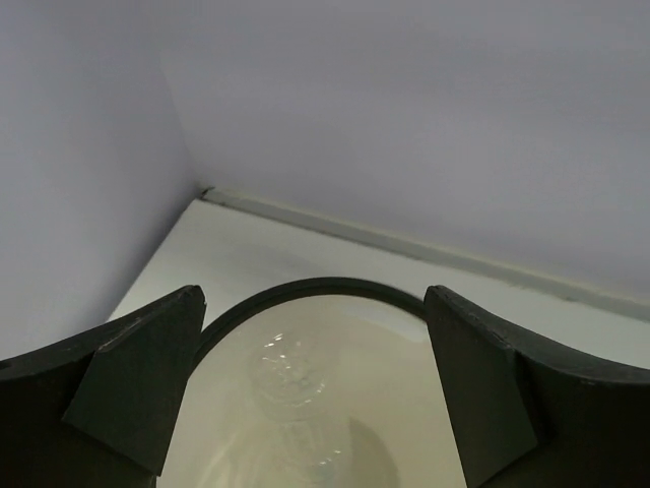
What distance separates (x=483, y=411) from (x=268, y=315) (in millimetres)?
174

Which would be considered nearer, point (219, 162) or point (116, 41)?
point (116, 41)

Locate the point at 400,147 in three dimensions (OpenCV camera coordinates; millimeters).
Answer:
(88, -124, 482)

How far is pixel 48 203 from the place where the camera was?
0.39 meters

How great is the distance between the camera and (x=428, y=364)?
25.6 centimetres

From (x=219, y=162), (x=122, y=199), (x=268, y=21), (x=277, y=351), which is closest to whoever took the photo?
(x=277, y=351)

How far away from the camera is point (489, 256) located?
1.877 feet

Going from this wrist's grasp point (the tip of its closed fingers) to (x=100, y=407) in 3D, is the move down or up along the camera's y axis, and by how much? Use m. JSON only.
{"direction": "down", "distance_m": 0.017}

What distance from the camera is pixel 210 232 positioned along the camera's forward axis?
0.59m

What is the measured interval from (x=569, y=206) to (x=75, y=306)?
59.9cm

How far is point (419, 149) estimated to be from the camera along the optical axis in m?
0.48

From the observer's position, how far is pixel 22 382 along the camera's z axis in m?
0.06

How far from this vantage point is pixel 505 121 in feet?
1.36

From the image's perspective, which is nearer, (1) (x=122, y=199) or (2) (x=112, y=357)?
(2) (x=112, y=357)

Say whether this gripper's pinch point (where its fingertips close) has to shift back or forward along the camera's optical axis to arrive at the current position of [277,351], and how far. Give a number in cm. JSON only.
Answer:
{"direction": "forward", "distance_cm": 11.3}

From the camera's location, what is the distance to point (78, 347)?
3.39 inches

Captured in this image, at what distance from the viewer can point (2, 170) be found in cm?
34.1

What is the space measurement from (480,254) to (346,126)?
0.884 feet

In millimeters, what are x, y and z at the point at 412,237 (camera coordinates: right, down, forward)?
(127, -18, 594)

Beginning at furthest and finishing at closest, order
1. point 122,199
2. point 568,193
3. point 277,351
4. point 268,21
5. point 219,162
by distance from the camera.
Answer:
1. point 219,162
2. point 122,199
3. point 568,193
4. point 268,21
5. point 277,351

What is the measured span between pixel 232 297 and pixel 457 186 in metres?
0.32

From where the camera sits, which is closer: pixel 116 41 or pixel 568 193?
pixel 116 41

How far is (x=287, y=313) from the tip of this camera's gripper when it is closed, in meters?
0.11

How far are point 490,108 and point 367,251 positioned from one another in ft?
0.82

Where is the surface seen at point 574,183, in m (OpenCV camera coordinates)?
(0.278, -0.075, 0.444)

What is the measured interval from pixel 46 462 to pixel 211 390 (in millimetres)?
168

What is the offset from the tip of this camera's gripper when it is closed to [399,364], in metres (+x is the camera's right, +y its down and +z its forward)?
(0.055, 0.062, 0.120)
